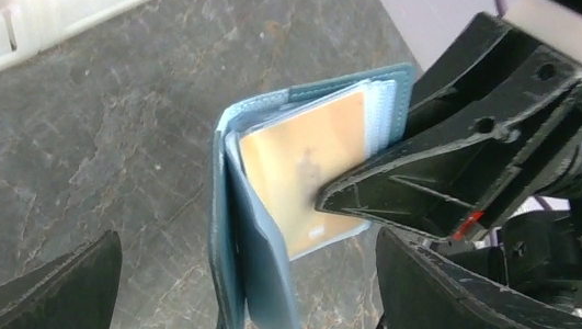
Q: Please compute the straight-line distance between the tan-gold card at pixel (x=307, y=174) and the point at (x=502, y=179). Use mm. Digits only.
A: 97
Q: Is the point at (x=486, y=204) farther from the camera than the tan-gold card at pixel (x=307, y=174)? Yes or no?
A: Yes.
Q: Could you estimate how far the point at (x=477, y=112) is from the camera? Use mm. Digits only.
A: 219
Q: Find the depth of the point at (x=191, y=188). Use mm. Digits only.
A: 325
